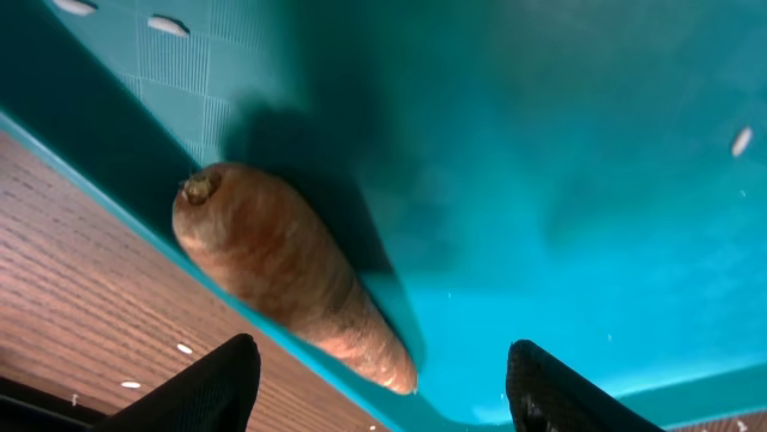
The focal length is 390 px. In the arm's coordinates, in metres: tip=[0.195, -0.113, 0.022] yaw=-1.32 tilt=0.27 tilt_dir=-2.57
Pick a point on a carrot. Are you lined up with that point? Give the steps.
Carrot: at (248, 228)
Going straight down, the gripper lands at: (373, 262)
Error right in the image: about -0.025 m
Error up in the image: about 0.036 m
Image right, in the arm's axes = (cos(yaw), sin(yaw)) = (cos(-1.32), sin(-1.32)) = (0.248, -0.969)
Image up, in the arm's axes = (-sin(yaw), cos(yaw)) = (0.969, 0.248)
Move = error right * image right + error up * image up = -0.025 * (0.248, -0.969) + 0.036 * (0.969, 0.248) = (0.029, 0.033) m
Goal = tip + move = (0.195, -0.113) + (0.029, 0.033) = (0.224, -0.080) m
Length of the move = sqrt(0.029^2 + 0.033^2) = 0.044 m
Lined up (within 0.02 m)? 0.044 >= 0.02, so no
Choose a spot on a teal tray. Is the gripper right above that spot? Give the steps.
Teal tray: at (499, 136)
Going straight down, the gripper lands at: (373, 262)
Error right in the image: about 0.031 m
Error up in the image: about 0.043 m
Image right, in the arm's axes = (cos(yaw), sin(yaw)) = (cos(-1.32), sin(-1.32)) = (0.248, -0.969)
Image up, in the arm's axes = (-sin(yaw), cos(yaw)) = (0.969, 0.248)
Move = error right * image right + error up * image up = 0.031 * (0.248, -0.969) + 0.043 * (0.969, 0.248) = (0.049, -0.019) m
Goal = tip + move = (0.195, -0.113) + (0.049, -0.019) = (0.244, -0.132) m
Length of the move = sqrt(0.049^2 + (-0.019)^2) = 0.053 m
Lined up (within 0.02 m)? 0.053 >= 0.02, so no
